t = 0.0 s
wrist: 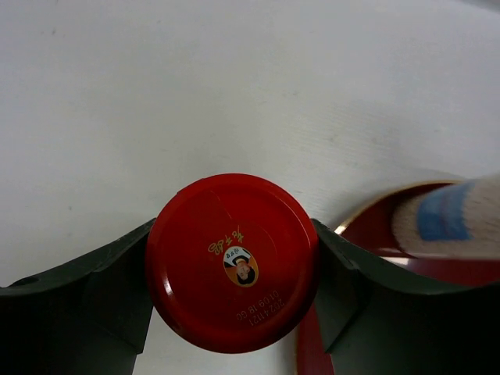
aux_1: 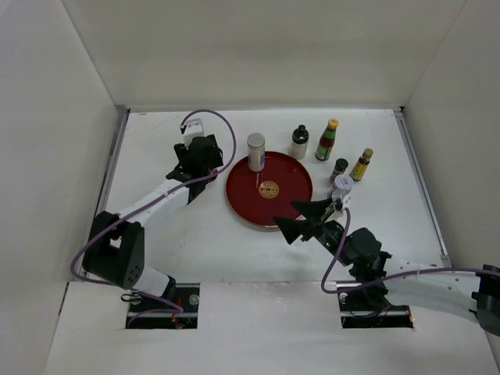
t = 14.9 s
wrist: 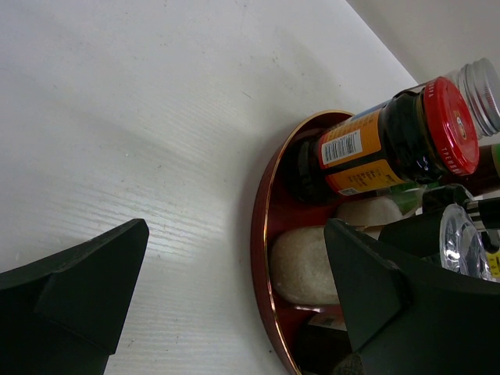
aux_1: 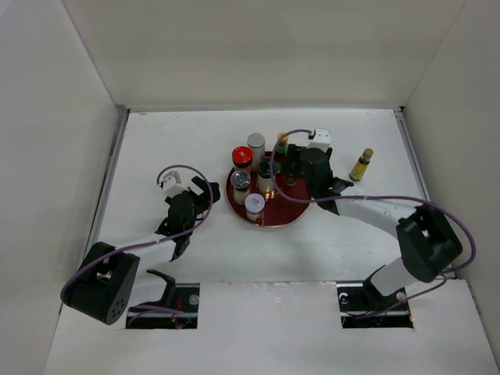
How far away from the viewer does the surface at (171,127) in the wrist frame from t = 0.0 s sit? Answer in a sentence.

The range from the camera to the surface at (171,127) in the wrist frame from t = 0.0 s is 291 mm.

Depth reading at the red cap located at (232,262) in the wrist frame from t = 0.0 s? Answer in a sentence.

The image puts the red cap located at (232,262) in the wrist frame from t = 0.0 s at a depth of 110 mm.

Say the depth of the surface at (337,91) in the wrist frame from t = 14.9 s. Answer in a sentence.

Seen from the camera, the surface at (337,91) in the wrist frame from t = 14.9 s lies at a depth of 382 mm.

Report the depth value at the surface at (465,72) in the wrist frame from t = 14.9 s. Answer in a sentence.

The distance from the camera to the surface at (465,72) in the wrist frame from t = 14.9 s is 224 mm.

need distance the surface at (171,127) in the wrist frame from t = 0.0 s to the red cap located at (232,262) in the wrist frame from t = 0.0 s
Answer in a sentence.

The real-world distance between the surface at (171,127) in the wrist frame from t = 0.0 s and the red cap located at (232,262) in the wrist frame from t = 0.0 s is approximately 212 mm.

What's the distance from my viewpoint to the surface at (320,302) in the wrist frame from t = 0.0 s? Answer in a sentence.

In camera coordinates, the surface at (320,302) in the wrist frame from t = 0.0 s has a depth of 119 mm.

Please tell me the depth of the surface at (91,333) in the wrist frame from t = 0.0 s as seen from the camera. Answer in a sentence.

The surface at (91,333) in the wrist frame from t = 0.0 s is at a depth of 80 mm.

